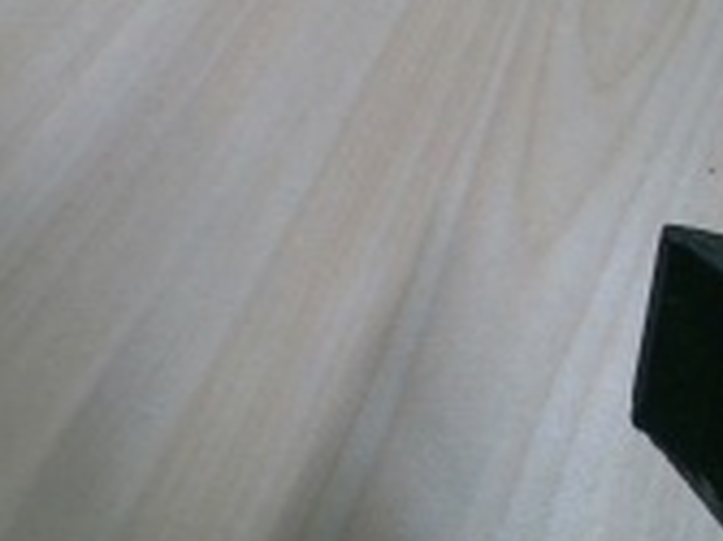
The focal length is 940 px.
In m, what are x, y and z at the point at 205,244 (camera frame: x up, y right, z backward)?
(0.004, -0.024, -0.144)

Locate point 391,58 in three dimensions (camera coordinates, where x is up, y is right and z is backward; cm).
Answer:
(3.8, 0.5, -17.0)

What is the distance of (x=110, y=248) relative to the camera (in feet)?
0.458

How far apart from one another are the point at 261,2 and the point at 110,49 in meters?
0.030

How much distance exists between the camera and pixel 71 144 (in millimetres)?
146

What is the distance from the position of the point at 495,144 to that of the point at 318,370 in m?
0.054

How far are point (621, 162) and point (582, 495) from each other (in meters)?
0.061

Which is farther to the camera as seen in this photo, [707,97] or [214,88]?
[707,97]

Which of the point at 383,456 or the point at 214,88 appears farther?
the point at 214,88

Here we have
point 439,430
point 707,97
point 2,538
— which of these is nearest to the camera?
point 2,538

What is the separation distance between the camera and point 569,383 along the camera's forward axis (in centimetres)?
15.0

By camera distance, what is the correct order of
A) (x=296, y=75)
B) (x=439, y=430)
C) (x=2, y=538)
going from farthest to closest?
1. (x=296, y=75)
2. (x=439, y=430)
3. (x=2, y=538)

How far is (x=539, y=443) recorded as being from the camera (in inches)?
5.67

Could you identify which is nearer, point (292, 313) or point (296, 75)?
point (292, 313)

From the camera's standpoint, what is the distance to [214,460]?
130 mm

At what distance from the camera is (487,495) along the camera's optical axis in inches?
5.44

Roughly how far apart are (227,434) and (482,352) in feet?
0.137

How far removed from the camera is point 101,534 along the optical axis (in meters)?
0.122

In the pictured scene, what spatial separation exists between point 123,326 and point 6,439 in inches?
0.91

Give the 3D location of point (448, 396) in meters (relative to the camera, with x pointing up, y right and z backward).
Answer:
(-0.018, 0.012, -0.144)

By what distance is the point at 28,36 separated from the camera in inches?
6.02

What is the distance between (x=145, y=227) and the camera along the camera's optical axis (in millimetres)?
143

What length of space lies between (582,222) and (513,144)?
0.058ft
